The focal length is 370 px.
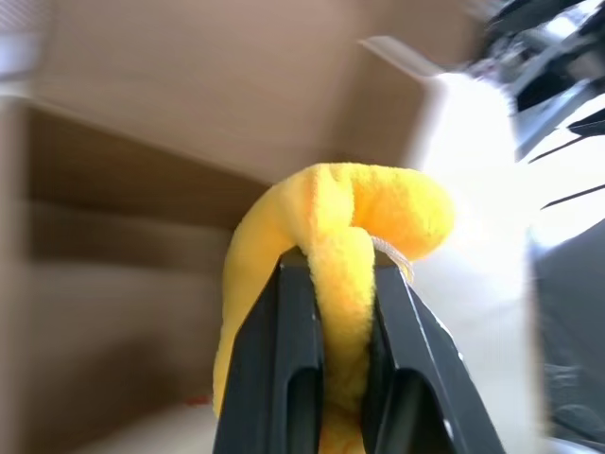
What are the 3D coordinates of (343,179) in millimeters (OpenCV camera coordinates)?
(10, -12, 88)

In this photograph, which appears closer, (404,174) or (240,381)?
(240,381)

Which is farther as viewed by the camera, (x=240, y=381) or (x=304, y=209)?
(x=304, y=209)

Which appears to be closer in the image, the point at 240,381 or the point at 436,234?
the point at 240,381

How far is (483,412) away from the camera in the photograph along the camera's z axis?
5.6cm

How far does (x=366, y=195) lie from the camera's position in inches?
3.56

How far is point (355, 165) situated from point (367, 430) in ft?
0.195

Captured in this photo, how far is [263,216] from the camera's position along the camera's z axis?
104mm

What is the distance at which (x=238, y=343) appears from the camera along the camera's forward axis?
0.199ft

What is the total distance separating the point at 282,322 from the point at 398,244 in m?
0.047

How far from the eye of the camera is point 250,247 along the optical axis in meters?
0.105

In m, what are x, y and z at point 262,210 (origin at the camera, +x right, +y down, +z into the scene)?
(-0.011, -0.005, 0.106)

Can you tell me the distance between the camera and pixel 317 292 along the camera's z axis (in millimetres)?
66

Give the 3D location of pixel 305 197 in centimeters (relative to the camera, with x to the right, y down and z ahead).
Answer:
(0.1, -0.7, 8.4)

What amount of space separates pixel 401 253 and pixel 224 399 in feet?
0.194

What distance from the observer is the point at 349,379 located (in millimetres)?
63

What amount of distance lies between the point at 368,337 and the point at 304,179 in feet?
0.138

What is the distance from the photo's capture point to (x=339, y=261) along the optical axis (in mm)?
67

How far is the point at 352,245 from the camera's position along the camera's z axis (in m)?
0.069

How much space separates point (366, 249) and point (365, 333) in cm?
1.6
